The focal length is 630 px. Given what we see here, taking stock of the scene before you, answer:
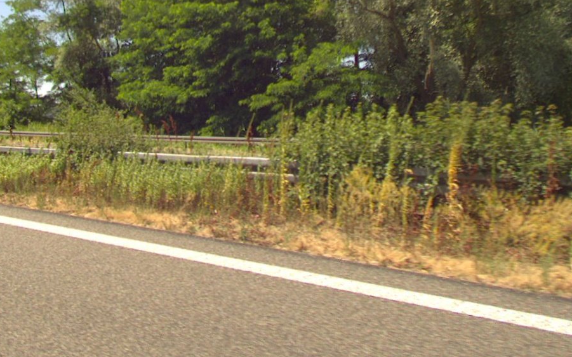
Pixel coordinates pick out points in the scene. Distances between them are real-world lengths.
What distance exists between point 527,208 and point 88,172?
6794 mm

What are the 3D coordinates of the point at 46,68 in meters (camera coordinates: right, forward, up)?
(-19.78, 49.52, 8.73)

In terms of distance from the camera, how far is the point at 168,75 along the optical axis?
1905 inches

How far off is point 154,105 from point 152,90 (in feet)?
8.58

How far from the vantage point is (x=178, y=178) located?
28.8ft

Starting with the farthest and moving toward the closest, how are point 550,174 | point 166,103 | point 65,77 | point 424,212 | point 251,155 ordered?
1. point 65,77
2. point 166,103
3. point 251,155
4. point 424,212
5. point 550,174

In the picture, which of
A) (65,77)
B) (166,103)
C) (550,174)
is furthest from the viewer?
(65,77)

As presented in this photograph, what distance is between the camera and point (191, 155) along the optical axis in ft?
31.7

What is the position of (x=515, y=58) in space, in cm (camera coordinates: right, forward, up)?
(1032, 3091, 543)

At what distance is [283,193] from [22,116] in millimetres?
45045

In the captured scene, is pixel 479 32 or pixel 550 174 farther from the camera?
pixel 479 32

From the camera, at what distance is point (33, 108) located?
2158 inches

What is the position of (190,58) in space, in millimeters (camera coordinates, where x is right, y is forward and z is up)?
(-6263, 40699, 7631)

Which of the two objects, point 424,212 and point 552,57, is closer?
point 424,212

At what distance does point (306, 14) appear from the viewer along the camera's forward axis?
38389 mm

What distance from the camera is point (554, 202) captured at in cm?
697

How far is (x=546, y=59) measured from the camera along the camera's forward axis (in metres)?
30.7

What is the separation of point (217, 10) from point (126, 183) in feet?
89.2

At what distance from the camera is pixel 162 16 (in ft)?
138

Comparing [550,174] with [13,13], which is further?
[13,13]

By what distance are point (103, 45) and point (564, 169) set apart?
47.7m

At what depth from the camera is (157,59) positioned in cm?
4113

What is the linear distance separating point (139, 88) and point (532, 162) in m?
37.3
